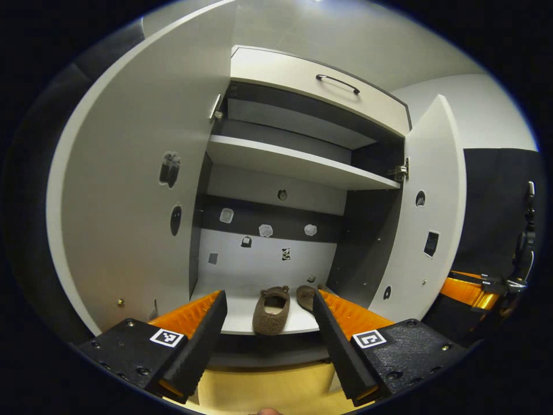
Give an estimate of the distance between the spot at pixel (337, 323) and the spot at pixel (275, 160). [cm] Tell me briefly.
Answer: Going straight from the spot at pixel (337, 323) to the spot at pixel (275, 160) covers 35.1 centimetres.
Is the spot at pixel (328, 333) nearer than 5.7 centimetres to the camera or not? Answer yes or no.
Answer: No.
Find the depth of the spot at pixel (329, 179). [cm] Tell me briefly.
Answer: Looking through the camera, the spot at pixel (329, 179) is about 49.2 centimetres away.
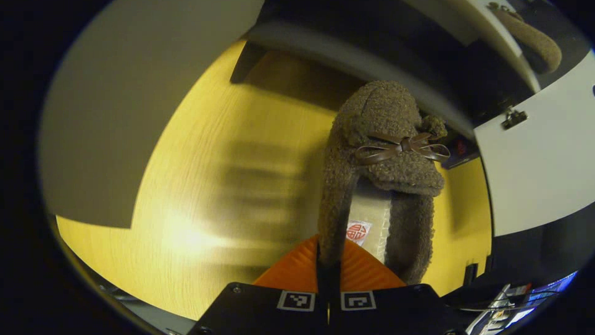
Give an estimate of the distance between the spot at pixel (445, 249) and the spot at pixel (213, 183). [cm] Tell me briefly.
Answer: Going straight from the spot at pixel (445, 249) to the spot at pixel (213, 183) covers 47.6 centimetres.
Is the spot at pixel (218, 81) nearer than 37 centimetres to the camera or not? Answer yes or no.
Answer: Yes.
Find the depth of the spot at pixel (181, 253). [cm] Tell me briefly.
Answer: Looking through the camera, the spot at pixel (181, 253) is about 19.4 centimetres away.
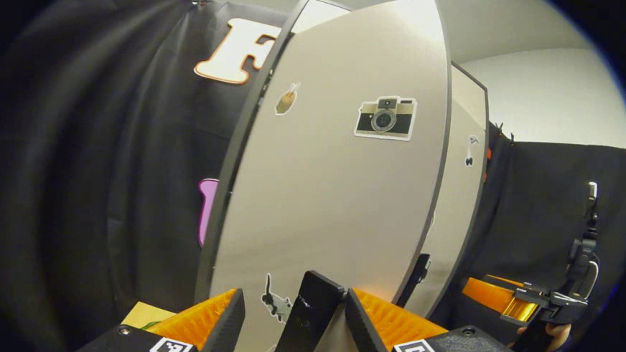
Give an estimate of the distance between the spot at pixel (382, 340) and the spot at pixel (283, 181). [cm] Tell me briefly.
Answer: Going straight from the spot at pixel (382, 340) to the spot at pixel (283, 181) covers 17.9 centimetres.
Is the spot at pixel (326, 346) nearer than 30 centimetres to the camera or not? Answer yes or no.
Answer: Yes.
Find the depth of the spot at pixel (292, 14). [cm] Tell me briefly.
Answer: Looking through the camera, the spot at pixel (292, 14) is about 33.0 centimetres away.
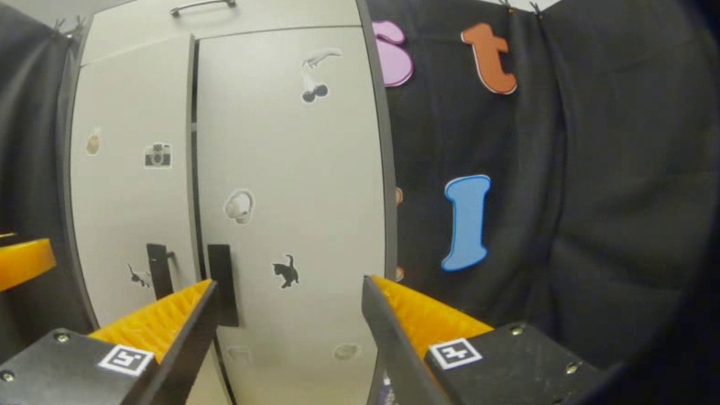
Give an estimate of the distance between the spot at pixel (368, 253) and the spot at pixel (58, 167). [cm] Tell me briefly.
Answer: Going straight from the spot at pixel (368, 253) to the spot at pixel (58, 167) covers 84.7 centimetres.
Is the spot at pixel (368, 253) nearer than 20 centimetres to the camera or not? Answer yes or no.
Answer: No.
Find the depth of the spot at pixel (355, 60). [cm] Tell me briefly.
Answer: Looking through the camera, the spot at pixel (355, 60) is about 39.0 centimetres away.
